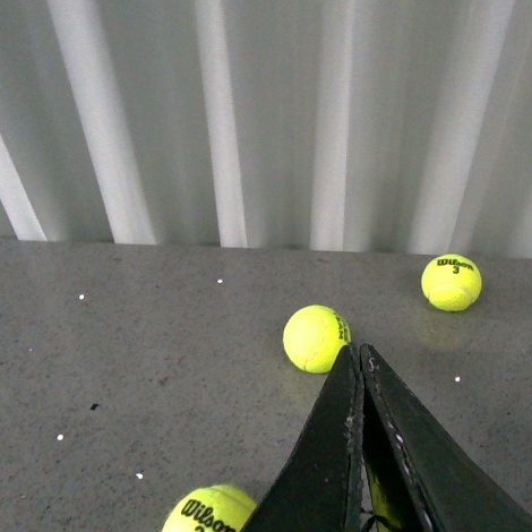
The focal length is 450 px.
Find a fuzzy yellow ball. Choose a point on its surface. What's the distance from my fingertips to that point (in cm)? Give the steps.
Where the fingertips would meet: pixel (347, 362), depth ≈ 10.2 cm
Fuzzy yellow ball: pixel (452, 277), depth ≈ 52.1 cm
Ahead = object depth − fingertip depth = 52.1 − 10.2 = 41.9 cm
Right of the fingertips ≈ 15.8 cm
Down from the fingertips ≈ -0.9 cm
Straight-line distance = √(ahead² + right² + down²) = √(41.9² + 15.8² + (-0.9)²) = 44.8 cm
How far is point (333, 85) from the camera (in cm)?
52.1
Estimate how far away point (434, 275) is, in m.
0.54
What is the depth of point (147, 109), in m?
0.55
